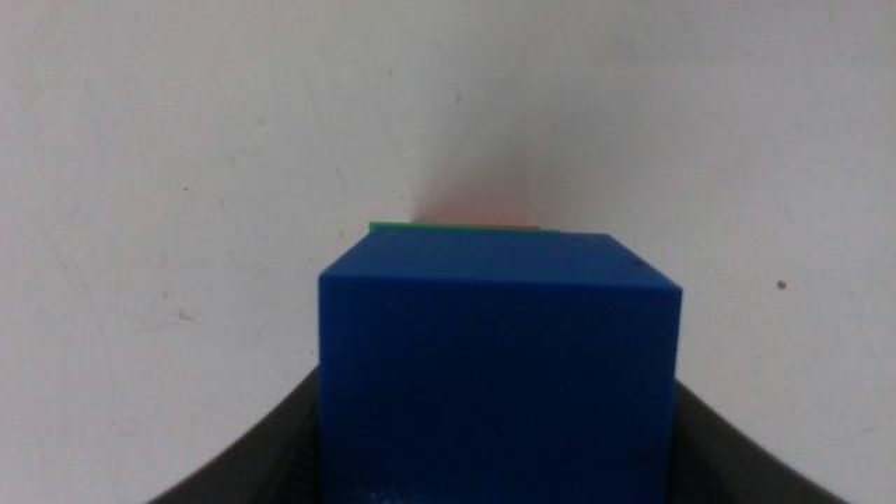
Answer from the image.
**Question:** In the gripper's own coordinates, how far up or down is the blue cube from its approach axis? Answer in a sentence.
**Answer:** The TCP, moving up or down in the tool frame to center on the blue cube, needs to go 0.017 m up.

